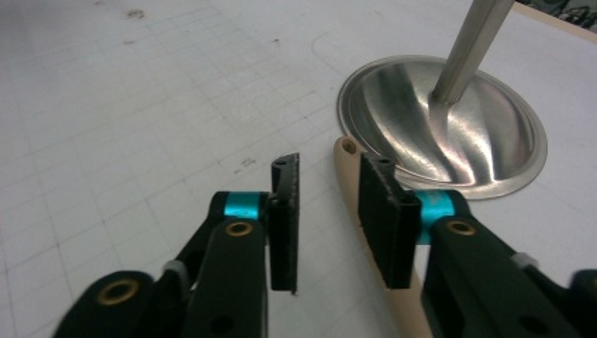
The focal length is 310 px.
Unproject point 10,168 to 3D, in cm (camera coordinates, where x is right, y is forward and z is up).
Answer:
(-18.2, 19.2, 0.0)

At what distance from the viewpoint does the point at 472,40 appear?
17.3 centimetres

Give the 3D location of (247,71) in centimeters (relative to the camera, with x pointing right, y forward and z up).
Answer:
(-4.3, 25.5, 8.1)

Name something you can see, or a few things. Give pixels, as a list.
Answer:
- skimmer spoon (351, 185)

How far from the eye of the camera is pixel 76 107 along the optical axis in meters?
0.227

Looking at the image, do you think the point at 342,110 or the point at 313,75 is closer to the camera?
the point at 342,110

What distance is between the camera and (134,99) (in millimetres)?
232

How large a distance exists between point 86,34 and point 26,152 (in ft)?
0.496

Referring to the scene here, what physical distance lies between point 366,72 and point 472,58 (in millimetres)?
86

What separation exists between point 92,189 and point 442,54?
0.294 meters

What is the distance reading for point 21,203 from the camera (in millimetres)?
177

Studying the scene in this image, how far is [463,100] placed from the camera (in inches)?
8.57

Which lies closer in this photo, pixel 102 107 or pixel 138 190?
pixel 138 190

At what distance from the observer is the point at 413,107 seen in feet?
0.712

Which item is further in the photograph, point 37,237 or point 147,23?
point 147,23

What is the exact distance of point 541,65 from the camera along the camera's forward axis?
0.264 metres

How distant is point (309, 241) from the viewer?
0.536 feet

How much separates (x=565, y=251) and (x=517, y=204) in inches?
1.23
